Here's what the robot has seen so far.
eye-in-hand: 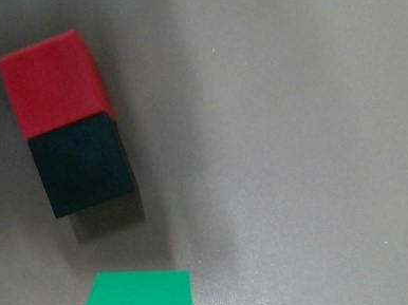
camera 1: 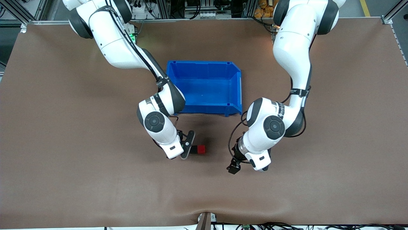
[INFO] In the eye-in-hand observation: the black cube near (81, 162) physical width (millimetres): 36
